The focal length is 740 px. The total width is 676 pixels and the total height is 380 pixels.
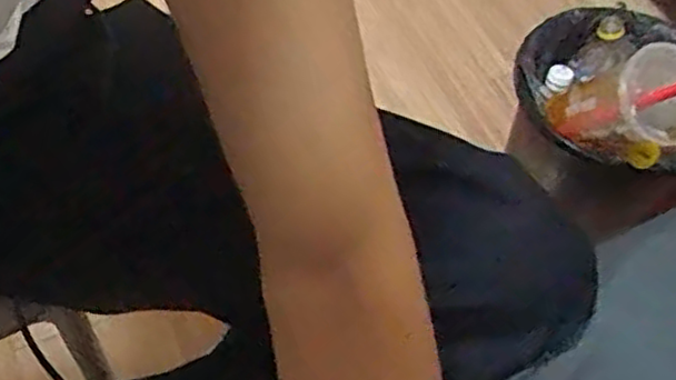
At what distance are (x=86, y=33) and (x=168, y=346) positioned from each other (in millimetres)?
481

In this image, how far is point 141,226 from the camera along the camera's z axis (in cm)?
53.8

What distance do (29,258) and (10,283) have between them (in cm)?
2.3

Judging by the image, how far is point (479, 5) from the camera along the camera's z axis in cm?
132.0

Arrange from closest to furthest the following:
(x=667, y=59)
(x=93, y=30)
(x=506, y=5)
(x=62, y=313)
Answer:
(x=93, y=30)
(x=62, y=313)
(x=667, y=59)
(x=506, y=5)

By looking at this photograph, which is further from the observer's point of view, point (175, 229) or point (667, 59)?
point (667, 59)

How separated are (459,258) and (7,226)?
32.3 cm

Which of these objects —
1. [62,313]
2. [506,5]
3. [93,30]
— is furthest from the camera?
[506,5]

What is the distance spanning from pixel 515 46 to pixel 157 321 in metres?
0.752

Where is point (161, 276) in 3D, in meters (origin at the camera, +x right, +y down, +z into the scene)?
(-0.130, 0.064, 0.542)

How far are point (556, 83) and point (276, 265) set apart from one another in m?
0.703

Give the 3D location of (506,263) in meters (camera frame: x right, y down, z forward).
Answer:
(0.110, 0.049, 0.481)

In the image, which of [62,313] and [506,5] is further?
[506,5]

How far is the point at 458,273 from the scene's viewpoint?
478 millimetres

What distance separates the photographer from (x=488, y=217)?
1.627ft

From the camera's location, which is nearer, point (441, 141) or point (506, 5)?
point (441, 141)

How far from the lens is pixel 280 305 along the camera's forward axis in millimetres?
349

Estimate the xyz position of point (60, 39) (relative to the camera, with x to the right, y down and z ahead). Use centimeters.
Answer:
(-19.0, -10.2, 51.4)

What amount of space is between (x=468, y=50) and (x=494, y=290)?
901 millimetres

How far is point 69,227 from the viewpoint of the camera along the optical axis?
21.16 inches

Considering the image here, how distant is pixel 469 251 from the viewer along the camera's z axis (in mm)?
484

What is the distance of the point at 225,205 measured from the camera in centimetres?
52.4

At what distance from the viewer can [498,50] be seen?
50.37 inches
